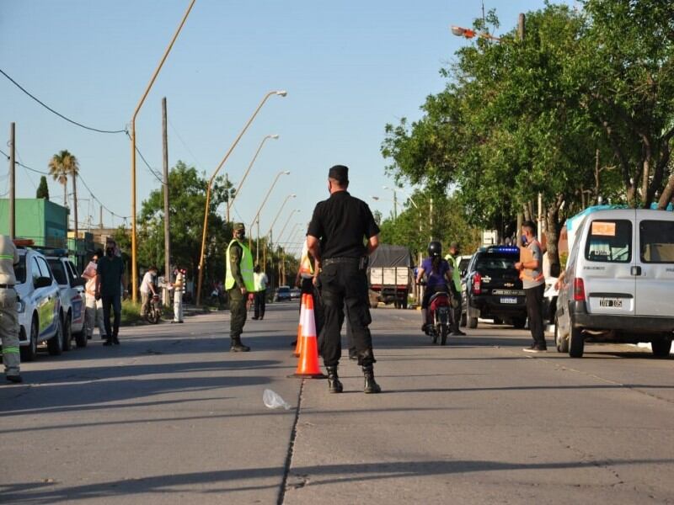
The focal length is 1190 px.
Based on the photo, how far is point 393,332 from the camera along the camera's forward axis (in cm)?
2492

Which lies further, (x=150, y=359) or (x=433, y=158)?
(x=433, y=158)

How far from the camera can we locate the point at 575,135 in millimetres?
29266

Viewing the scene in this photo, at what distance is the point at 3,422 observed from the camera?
970 cm

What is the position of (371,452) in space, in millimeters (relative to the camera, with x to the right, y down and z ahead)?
(226, 1326, 7855)

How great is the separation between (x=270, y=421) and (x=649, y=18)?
1839 cm

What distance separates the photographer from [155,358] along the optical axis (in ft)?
56.6

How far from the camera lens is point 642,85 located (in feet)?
88.4

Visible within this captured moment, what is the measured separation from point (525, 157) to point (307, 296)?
18.9m

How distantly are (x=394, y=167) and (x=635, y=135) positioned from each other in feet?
70.8

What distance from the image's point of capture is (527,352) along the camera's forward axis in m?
18.1

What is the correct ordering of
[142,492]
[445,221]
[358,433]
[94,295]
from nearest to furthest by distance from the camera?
[142,492]
[358,433]
[94,295]
[445,221]

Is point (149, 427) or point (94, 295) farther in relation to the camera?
point (94, 295)

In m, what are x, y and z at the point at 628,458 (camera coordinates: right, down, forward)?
(1.92, 1.35, 7.79)

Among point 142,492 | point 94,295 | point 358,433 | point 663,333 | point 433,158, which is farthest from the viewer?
point 433,158

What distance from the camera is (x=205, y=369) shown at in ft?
48.6

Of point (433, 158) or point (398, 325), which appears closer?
point (398, 325)

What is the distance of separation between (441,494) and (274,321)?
27.6 meters

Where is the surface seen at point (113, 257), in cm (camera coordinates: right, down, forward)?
(-411, 9, 2180)

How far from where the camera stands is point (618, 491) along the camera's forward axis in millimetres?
6672

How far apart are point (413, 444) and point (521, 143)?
2385cm

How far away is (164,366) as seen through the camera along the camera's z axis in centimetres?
1544

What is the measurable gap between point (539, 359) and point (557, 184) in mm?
17562
